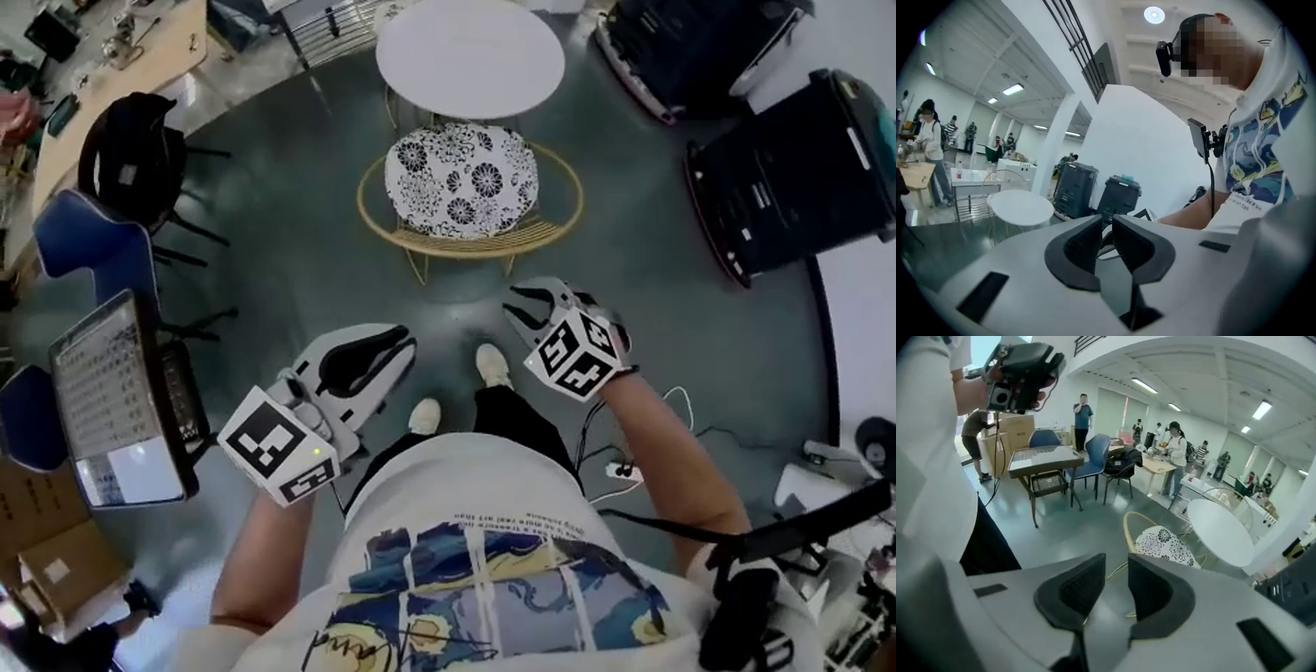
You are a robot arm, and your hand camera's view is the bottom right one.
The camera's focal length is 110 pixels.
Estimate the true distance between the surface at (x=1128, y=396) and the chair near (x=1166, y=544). Approx. 19.1 ft
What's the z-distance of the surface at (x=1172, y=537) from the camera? Approx. 2.0 ft
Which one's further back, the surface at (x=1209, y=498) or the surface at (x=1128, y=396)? The surface at (x=1128, y=396)
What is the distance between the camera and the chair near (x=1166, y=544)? Approx. 1.9 ft
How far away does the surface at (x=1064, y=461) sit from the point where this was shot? Approx. 3.0 ft
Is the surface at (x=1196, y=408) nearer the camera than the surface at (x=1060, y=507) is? No
